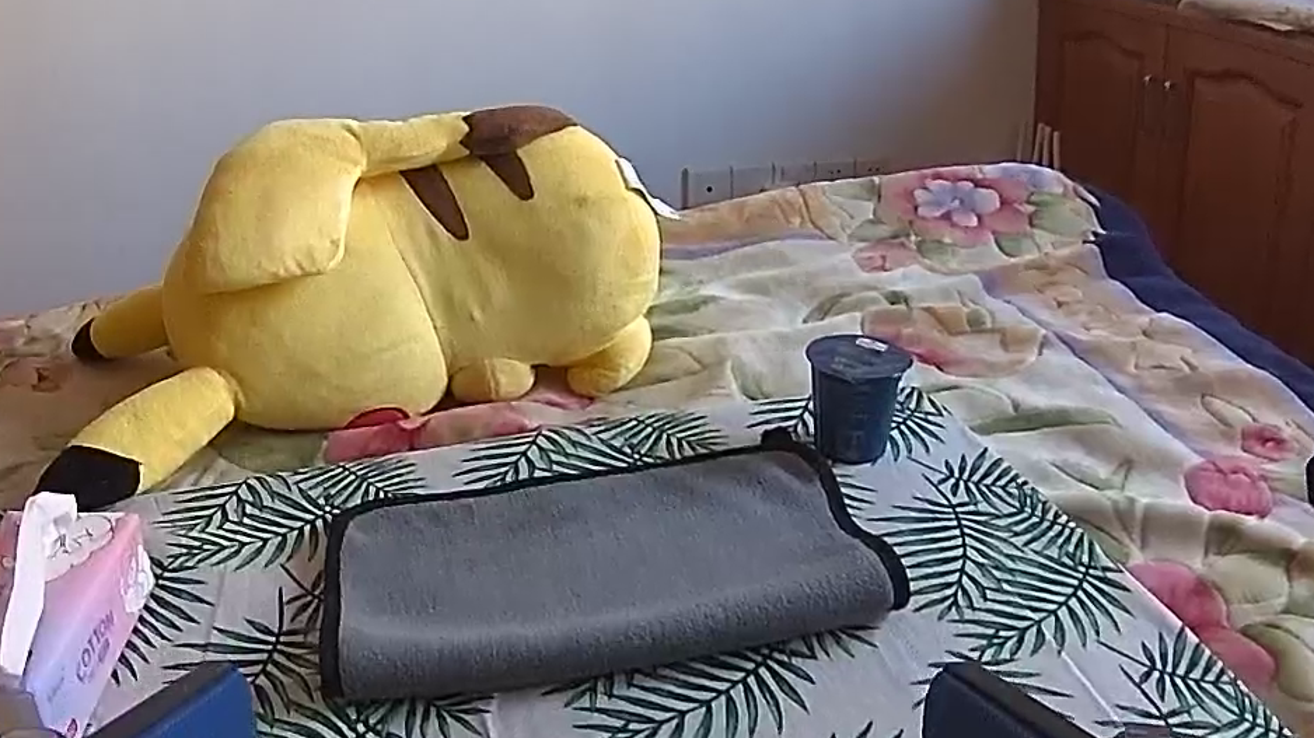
Operator: Going to the dark blue cup after the yellow plush toy, would the gripper head left or right?
Robot: right
Operator: If this photo were flipped horizontally, left to right, would the yellow plush toy be on the left or right side of the dark blue cup?
Robot: right
